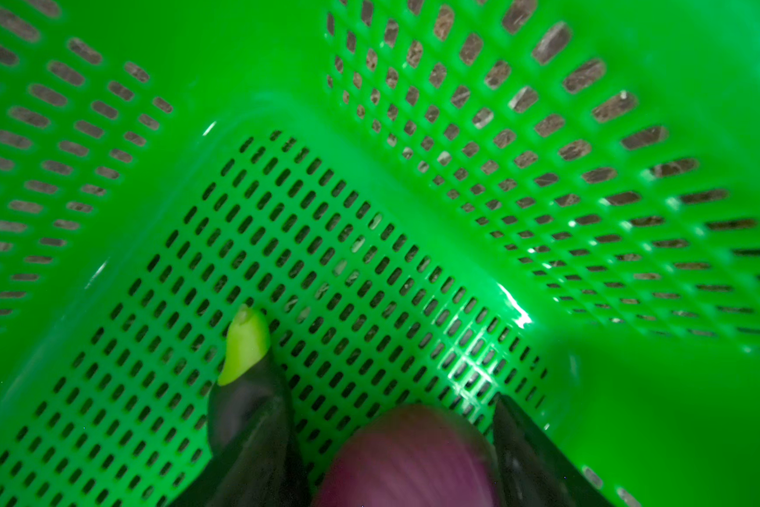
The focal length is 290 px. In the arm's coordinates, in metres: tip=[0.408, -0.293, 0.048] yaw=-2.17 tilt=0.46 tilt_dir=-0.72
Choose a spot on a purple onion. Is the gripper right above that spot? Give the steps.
Purple onion: at (411, 459)
Spot straight below the gripper: (381, 372)
Gap right in the image ~ 0.008 m
Gap up in the image ~ -0.010 m
Image right, in the arm's axes = (cos(yaw), sin(yaw)) = (cos(-2.17), sin(-2.17)) = (-0.564, -0.826)
Image up, in the arm's axes = (-sin(yaw), cos(yaw)) = (0.826, -0.564)
Move = gap right * image right + gap up * image up = 0.008 * (-0.564, -0.826) + (-0.010) * (0.826, -0.564) = (-0.013, -0.001) m
New position = tip + move = (0.408, -0.293) + (-0.013, -0.001) = (0.395, -0.294) m
Length of the move = sqrt((-0.013)**2 + (-0.001)**2) = 0.013 m
Lined up (within 0.02 m)? 0.013 < 0.02, so yes
